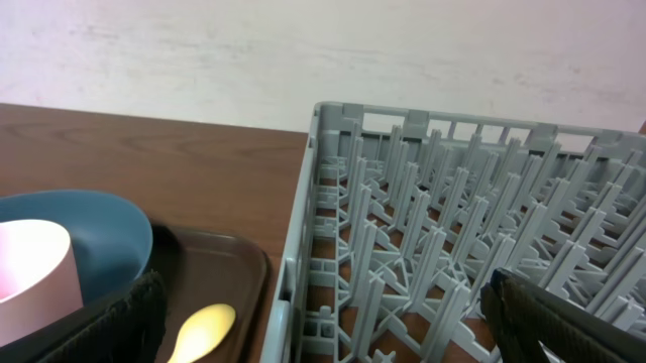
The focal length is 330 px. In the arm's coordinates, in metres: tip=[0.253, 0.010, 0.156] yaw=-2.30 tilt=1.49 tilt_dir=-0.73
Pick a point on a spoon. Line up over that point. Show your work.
Spoon: at (202, 331)
Going straight down, the gripper lands: below the image
Gap right in the image ≈ -0.083 m
Gap up in the image ≈ 0.096 m
Image right, in the arm's axes = (cos(yaw), sin(yaw)) = (cos(-2.30), sin(-2.30)) = (-0.666, -0.746)
Image up, in the arm's axes = (-sin(yaw), cos(yaw)) = (0.746, -0.666)
Move = gap right * image right + gap up * image up = -0.083 * (-0.666, -0.746) + 0.096 * (0.746, -0.666) = (0.127, -0.002) m
New position = tip + move = (0.253, 0.010) + (0.127, -0.002) = (0.380, 0.008) m
Distance to move = sqrt(0.127^2 + (-0.002)^2) = 0.127 m
Lined up before the move (within 0.02 m)? 0.127 >= 0.02, so no
